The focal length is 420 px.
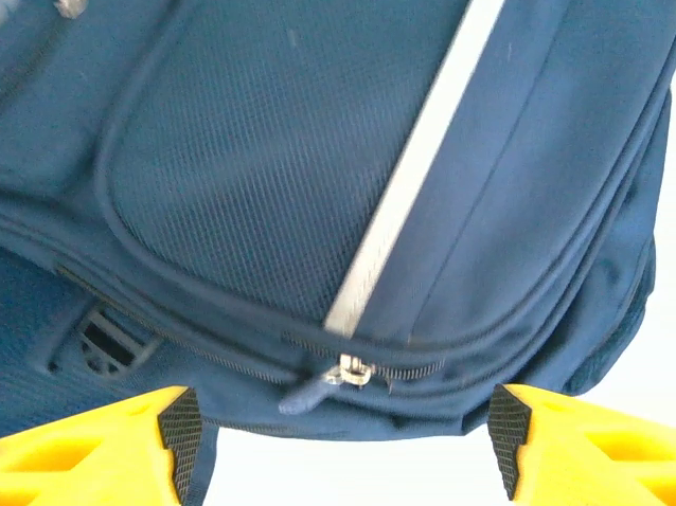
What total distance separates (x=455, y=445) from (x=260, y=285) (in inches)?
7.53

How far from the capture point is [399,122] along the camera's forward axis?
147mm

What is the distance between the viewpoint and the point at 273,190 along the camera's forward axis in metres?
0.143

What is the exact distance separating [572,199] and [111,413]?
0.167 meters

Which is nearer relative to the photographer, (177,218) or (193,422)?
(193,422)

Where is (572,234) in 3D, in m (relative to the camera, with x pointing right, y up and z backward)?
(0.092, 0.007, -0.163)

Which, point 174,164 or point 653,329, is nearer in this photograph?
point 174,164

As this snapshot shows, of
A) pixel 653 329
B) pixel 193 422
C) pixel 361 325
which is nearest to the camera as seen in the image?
pixel 193 422

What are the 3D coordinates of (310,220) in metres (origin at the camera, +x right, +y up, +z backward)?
(-0.009, 0.011, -0.142)

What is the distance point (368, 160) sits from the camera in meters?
0.145

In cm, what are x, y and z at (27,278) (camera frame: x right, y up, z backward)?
(-12.0, -1.0, -15.9)

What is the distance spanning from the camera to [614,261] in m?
0.201

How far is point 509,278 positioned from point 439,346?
0.038 metres

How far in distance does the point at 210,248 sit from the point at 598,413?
11.5cm

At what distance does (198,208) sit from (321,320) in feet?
0.184

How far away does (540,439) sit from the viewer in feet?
0.237

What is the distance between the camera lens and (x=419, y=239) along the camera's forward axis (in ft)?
0.461

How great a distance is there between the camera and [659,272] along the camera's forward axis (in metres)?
0.309

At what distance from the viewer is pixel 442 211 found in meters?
0.143

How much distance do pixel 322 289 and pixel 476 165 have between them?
0.069m

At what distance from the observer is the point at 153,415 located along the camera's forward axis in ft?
0.249

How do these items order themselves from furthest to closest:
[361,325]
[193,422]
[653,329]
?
[653,329]
[361,325]
[193,422]

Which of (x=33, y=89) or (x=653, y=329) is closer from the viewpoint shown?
(x=33, y=89)
